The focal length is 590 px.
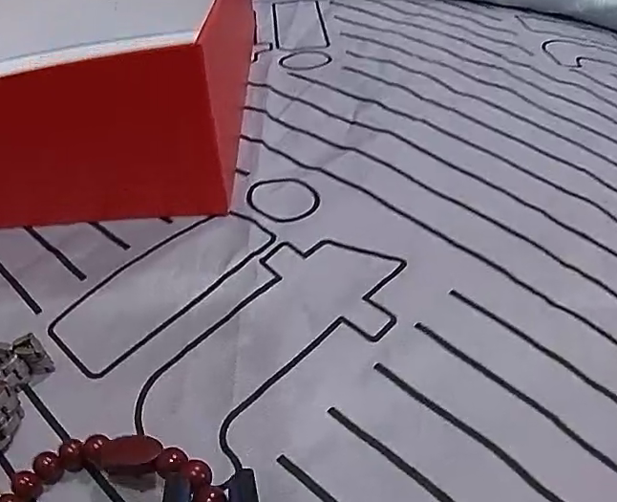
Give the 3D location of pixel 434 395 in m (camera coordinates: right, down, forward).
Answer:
(0.034, 0.037, 0.153)

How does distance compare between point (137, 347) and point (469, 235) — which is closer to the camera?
point (137, 347)

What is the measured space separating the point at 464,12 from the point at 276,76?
0.149 metres

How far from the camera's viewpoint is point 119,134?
18.1cm

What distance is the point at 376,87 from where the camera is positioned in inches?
10.65

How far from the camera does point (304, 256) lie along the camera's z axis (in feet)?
0.625

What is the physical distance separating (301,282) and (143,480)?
77mm

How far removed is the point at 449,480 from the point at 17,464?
0.114 meters

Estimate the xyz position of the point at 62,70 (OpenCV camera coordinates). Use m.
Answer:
(-0.071, -0.057, 0.163)

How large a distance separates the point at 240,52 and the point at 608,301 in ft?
0.578

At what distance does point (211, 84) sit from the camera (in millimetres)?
176

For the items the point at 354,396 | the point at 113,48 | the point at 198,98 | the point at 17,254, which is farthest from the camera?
the point at 113,48

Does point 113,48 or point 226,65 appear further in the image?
point 113,48

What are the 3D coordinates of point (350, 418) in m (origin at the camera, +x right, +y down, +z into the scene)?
(0.011, 0.043, 0.148)

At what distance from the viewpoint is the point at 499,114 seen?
25.5 cm

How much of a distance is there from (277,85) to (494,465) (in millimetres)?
200

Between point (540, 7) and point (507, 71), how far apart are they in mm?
113

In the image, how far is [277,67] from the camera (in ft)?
0.958

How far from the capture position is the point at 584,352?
6.34 inches

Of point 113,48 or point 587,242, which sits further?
point 113,48

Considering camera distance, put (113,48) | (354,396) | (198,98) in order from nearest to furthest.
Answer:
1. (354,396)
2. (198,98)
3. (113,48)

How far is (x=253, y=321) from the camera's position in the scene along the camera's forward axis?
17.2cm

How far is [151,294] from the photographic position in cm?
18.1
